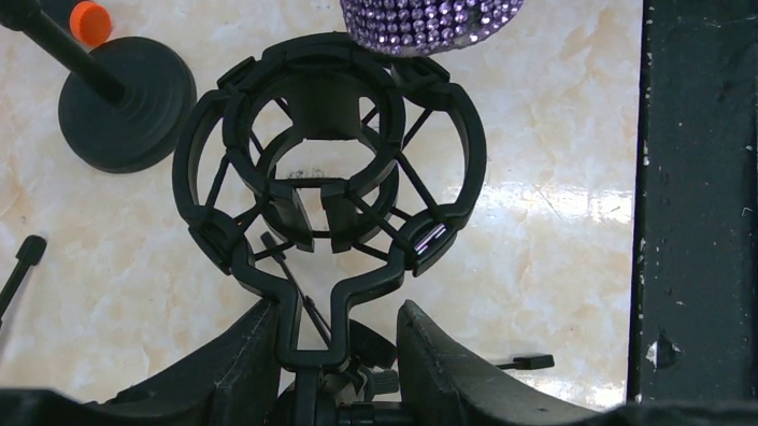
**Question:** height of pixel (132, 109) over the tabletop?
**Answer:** Its height is 0.7 inches.

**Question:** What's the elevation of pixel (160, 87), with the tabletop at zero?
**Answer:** Its height is 0.6 inches.

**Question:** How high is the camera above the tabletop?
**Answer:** The camera is at 12.1 inches.

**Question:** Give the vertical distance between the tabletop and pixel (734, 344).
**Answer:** It's 0.0 inches up.

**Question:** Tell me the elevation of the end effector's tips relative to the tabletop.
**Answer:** The drop is 6.3 inches.

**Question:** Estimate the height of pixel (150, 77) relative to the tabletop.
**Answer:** Its height is 0.7 inches.

